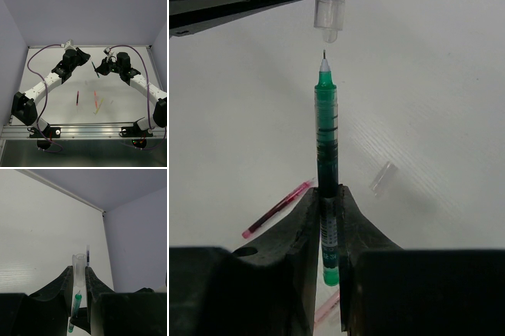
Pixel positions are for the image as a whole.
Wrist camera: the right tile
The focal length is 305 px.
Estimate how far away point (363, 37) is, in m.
0.44
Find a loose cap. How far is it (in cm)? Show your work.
Location: (382, 178)
Endpoints: (373, 193), (394, 164)
Size in pixels = √((394 - 373)² + (193 - 164)²) = 36 px
Actual size ≈ 4.2 cm
Distance from the camera = focal length × actual size / size in pixels = 305 × 4.2 / 36 = 35.6 cm
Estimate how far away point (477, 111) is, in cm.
34.8
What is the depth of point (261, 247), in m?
0.08
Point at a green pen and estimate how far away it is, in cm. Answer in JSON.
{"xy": [327, 120], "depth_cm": 12.5}
